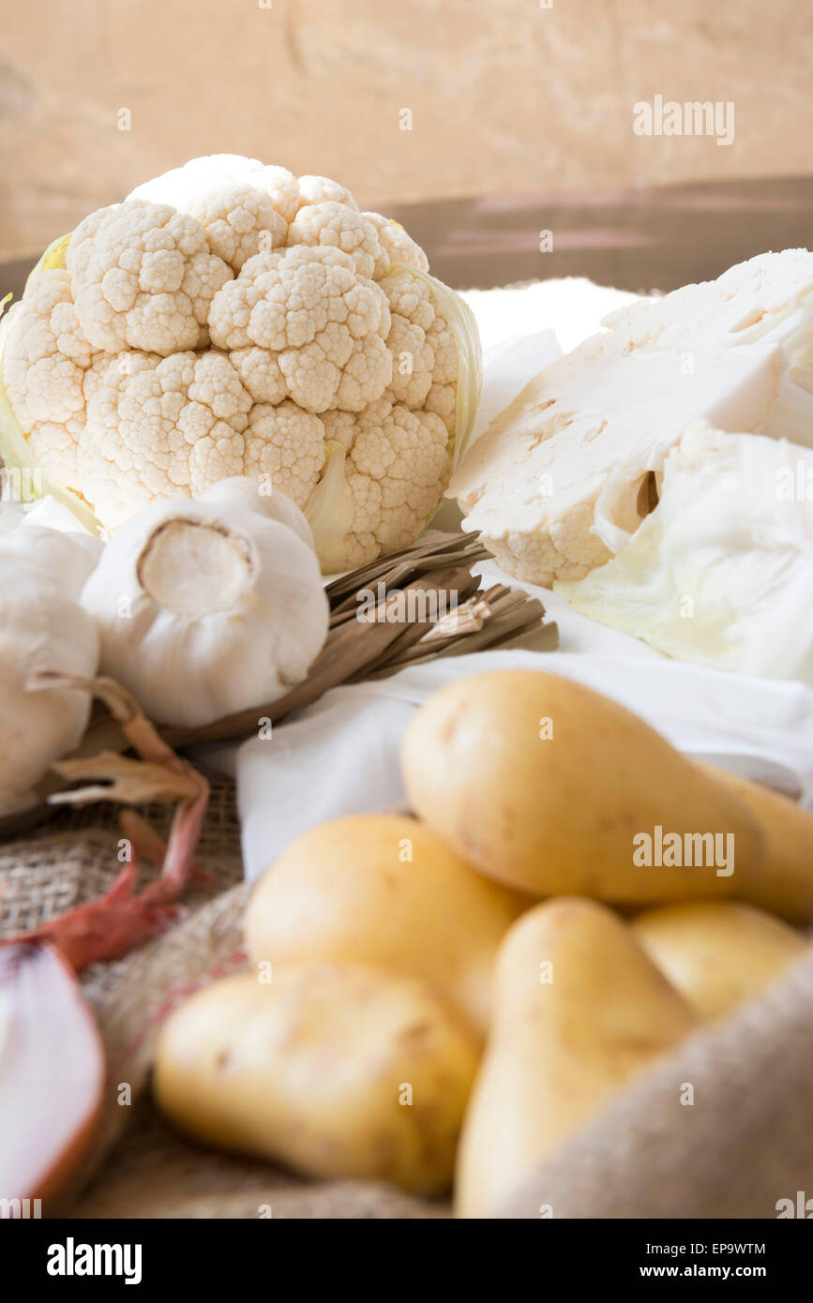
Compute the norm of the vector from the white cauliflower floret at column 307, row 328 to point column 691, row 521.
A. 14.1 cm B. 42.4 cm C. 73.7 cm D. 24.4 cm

A

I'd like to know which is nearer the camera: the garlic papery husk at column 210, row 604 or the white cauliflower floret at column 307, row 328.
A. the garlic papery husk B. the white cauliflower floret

A

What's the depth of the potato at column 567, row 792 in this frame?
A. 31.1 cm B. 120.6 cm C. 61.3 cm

A

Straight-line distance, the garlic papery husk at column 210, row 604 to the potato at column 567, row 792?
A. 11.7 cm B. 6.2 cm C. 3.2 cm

A

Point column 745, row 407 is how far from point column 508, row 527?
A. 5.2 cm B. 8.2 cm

B

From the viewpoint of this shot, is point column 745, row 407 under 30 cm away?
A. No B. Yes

A

